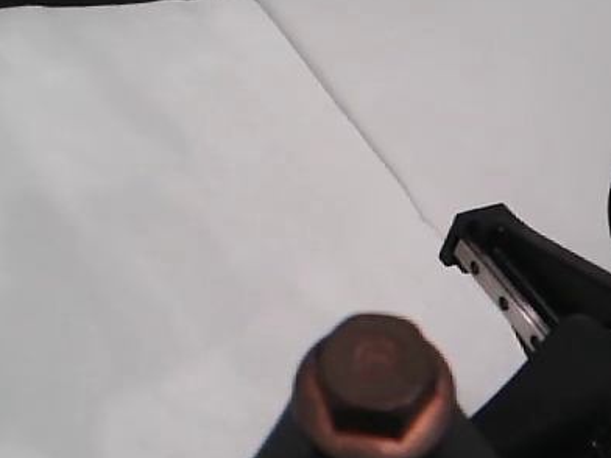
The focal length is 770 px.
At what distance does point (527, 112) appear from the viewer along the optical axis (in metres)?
0.73

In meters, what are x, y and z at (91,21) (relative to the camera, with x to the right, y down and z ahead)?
(-0.183, -0.179, 0.680)

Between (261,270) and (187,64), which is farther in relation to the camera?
(187,64)

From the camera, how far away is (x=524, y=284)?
23.0 cm

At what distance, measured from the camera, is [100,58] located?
65.9cm

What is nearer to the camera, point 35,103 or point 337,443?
point 337,443

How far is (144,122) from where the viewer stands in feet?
2.12

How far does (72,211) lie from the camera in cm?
54.8

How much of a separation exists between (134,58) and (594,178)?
0.44 metres

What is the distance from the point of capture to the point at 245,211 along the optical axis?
66.1 centimetres

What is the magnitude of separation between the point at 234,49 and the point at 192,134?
16.2 cm

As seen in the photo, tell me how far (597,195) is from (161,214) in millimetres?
410

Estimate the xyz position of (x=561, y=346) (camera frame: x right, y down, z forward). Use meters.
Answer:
(0.065, 0.030, 0.191)

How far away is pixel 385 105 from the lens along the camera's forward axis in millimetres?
817

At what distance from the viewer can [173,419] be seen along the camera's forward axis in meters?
0.50

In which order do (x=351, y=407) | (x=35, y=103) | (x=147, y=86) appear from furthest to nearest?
1. (x=147, y=86)
2. (x=35, y=103)
3. (x=351, y=407)

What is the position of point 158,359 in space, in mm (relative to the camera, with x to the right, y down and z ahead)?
(-97, 86, 520)

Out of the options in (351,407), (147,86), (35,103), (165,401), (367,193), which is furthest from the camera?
(367,193)

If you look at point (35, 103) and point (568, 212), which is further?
point (568, 212)

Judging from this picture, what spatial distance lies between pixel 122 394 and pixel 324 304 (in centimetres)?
21.5

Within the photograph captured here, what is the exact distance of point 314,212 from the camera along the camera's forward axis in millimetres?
721

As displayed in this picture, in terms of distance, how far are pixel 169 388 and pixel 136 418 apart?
0.109 feet

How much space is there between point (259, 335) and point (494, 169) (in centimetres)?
32.6
